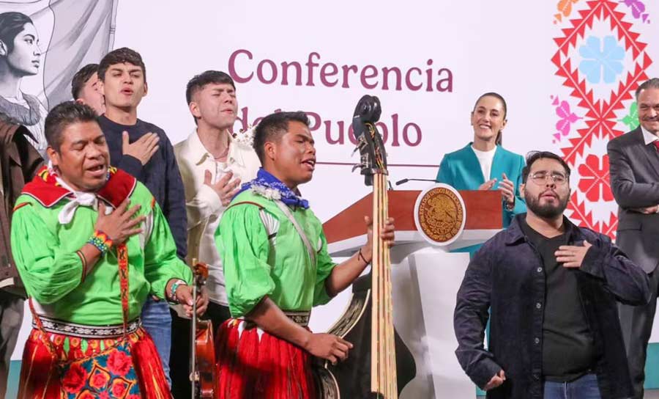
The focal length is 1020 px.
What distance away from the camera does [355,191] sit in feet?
17.1

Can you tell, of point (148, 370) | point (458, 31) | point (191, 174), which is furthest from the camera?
point (458, 31)

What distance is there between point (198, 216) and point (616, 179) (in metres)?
2.21

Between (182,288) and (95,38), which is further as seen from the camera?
(95,38)

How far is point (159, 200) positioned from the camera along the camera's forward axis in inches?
165

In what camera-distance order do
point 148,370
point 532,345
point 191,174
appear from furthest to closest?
point 191,174
point 532,345
point 148,370

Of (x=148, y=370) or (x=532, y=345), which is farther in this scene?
(x=532, y=345)

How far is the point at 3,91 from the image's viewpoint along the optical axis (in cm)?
461

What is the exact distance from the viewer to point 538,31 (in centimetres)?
563

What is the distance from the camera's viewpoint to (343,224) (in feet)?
14.3

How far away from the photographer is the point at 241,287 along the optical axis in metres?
3.21

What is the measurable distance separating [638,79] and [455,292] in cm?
222

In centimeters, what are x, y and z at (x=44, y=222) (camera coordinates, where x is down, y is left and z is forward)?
(6, 80, 285)

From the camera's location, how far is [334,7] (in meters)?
5.23

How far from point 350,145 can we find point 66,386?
2639mm

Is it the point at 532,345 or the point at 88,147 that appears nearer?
the point at 88,147

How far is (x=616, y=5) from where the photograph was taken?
5.75m

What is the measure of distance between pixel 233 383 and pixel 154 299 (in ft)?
1.23

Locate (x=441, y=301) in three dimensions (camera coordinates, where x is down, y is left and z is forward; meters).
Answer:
(0.42, -0.46, 4.16)

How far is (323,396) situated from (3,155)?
65.8 inches

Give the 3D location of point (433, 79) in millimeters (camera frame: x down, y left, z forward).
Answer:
(-634, -548, 5402)

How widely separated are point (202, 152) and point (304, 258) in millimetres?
1375

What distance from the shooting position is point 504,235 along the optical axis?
12.2 ft
